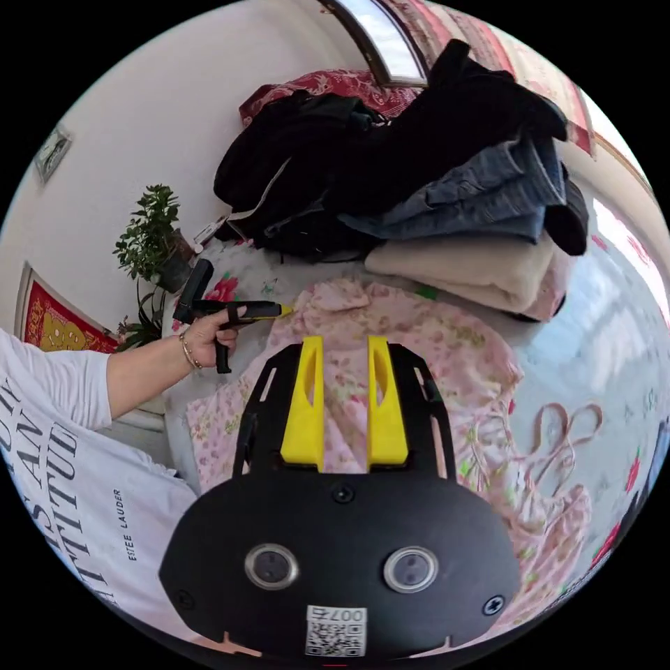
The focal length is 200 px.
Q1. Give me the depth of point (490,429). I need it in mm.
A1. 236 millimeters.

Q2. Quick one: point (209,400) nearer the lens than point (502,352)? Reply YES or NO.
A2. NO.

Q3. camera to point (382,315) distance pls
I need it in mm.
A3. 402 millimeters.

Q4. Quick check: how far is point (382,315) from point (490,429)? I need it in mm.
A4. 295 millimeters.

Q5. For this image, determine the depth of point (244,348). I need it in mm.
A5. 508 millimeters.

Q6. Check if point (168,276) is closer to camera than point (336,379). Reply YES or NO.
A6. NO.

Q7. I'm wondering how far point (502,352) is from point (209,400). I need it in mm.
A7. 691 millimeters.

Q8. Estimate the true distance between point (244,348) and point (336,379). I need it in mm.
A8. 288 millimeters.

